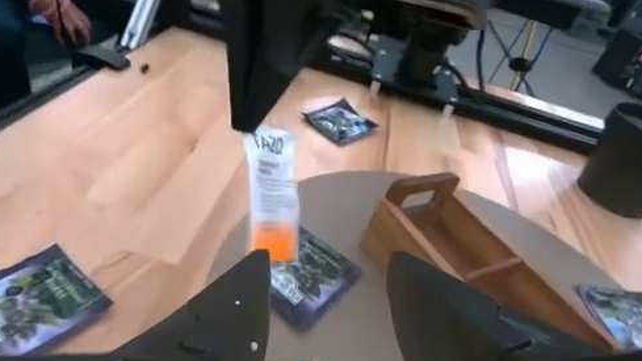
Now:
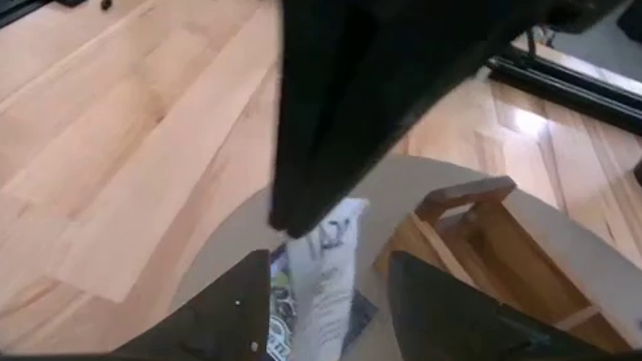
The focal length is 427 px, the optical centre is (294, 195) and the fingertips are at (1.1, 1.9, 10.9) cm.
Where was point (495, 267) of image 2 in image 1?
[458, 246]
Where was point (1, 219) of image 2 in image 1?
[89, 213]
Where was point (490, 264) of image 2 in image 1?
[454, 245]
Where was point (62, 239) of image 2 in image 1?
[131, 226]
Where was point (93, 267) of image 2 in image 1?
[155, 243]
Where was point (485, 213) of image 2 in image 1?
[440, 202]
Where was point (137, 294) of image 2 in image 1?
[187, 259]
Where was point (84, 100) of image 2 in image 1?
[136, 135]
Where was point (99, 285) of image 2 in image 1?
[160, 254]
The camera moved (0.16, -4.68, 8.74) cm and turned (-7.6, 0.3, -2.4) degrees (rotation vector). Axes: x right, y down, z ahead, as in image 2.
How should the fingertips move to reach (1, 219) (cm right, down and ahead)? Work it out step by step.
Match in image 1: (89, 213)
Lens distortion: small
With the camera's turn undone = (89, 213) rotated by (7.6, -0.3, 2.4) degrees = (86, 147)
Disparity in x = 86 − 1 = 85 px
Pixels from centre = 86 − 294 = -208 px
Depth = (focal length × move right − pixels from centre × move ahead) ÷ disparity = (427 × 0.16 − (-208) × 8.74) ÷ 85 = (68.32 − (-1817.92)) ÷ 85 = 1886.24 ÷ 85 = 22.2 cm
Right of the camera ≈ -15.4 cm
Down from the camera ≈ 1.3 cm
Offset = (right, down, depth) − fingertips = (-15.4, 1.3, 22.2) − (1.1, 1.9, 10.9) = (-16.5, -0.6, 11.3) cm
Between the fingers? no
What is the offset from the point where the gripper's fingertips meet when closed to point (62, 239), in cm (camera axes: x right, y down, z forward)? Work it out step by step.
Match in image 1: (131, 226)
Lens distortion: small
With the camera's turn undone = (131, 226) rotated by (7.6, -0.3, 2.4) degrees = (128, 162)
Disparity in y = 162 − 239 = -77 px
Pixels from centre = 162 − 195 = -33 px
Depth = (focal length × move down − pixels from centre × move ahead) ÷ disparity = (427 × (-4.68) − (-33) × 8.74) ÷ (-77) = (-1998.36 − (-288.42)) ÷ (-77) = -1709.94 ÷ (-77) = 22.2 cm
Right of the camera = (x − centre x) × depth ÷ focal length = (62 − 294) × 22.2 ÷ 427 = -12.1 cm
Down from the camera = (y − centre y) × depth ÷ focal length = (239 − 195) × 22.2 ÷ 427 = 2.3 cm
Offset = (right, down, depth) − fingertips = (-12.1, 2.3, 22.2) − (1.1, 1.9, 10.9) = (-13.2, 0.4, 11.3) cm
Between the fingers? no
